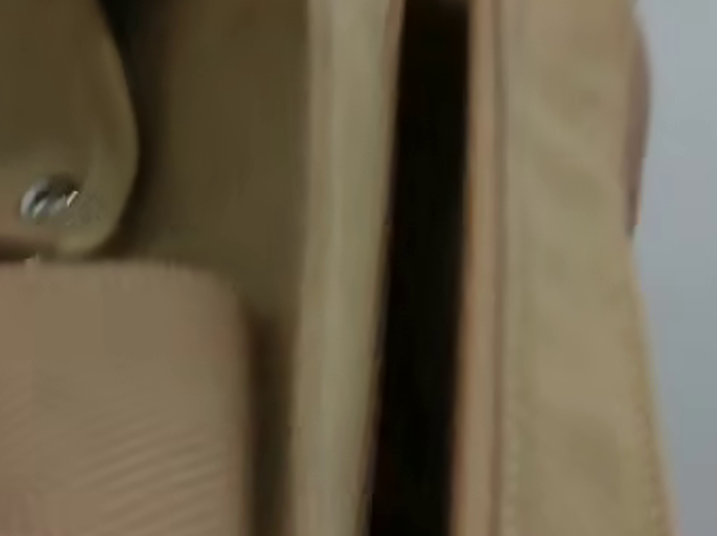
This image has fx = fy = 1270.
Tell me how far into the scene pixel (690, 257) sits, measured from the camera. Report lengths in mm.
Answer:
around 532 millimetres
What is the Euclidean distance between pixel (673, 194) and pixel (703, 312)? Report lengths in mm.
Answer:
around 53 millimetres
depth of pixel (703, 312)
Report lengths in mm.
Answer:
around 523 millimetres
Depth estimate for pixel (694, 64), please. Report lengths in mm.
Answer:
around 550 millimetres
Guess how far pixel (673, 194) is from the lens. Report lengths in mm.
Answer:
around 543 millimetres
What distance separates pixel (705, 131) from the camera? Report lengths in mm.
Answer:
around 541 millimetres
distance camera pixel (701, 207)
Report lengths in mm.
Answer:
around 534 millimetres
